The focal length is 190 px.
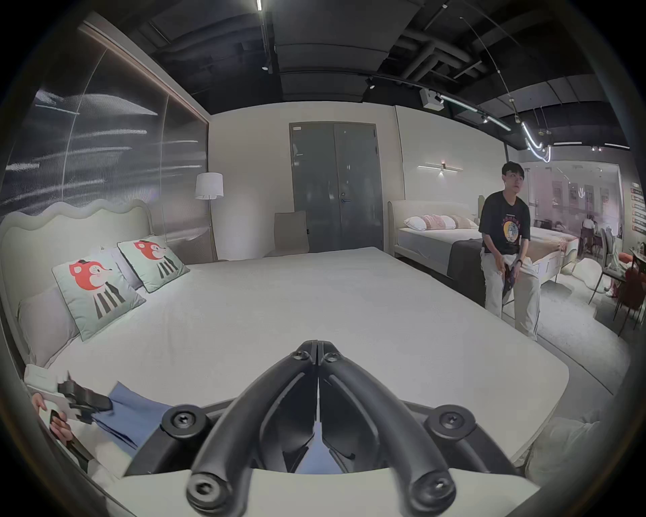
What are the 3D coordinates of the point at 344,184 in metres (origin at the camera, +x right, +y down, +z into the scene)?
(0.336, -1.181, 2.873)

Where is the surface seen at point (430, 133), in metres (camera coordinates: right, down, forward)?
(2.043, -2.392, 2.741)

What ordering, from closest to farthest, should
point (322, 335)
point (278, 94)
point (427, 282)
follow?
point (322, 335)
point (427, 282)
point (278, 94)

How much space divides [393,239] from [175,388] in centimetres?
313.8

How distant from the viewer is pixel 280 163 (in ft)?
8.771

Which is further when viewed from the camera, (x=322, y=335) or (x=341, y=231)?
(x=341, y=231)

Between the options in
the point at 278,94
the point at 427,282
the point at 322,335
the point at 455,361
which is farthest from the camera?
the point at 278,94

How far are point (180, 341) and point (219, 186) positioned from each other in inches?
84.12

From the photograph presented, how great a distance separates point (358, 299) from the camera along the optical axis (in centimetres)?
65.2

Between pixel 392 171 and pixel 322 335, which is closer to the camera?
pixel 322 335

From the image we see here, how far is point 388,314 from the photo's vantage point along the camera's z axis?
1.772 ft

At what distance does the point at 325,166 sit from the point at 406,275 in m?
2.497

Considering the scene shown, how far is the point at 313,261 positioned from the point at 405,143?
9.823 ft

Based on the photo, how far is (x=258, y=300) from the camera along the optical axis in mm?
696

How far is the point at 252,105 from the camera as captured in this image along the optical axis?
2372 mm

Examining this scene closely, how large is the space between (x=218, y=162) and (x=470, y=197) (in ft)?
15.801

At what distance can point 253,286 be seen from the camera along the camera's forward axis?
0.841 m

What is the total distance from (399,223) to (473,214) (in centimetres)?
206.8

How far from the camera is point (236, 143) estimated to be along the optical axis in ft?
8.179

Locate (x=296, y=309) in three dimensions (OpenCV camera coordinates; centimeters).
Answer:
(-8.8, 16.5, 61.7)

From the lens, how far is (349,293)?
2.340 ft

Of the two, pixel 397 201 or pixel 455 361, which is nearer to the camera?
pixel 455 361

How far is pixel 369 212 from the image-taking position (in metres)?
3.028
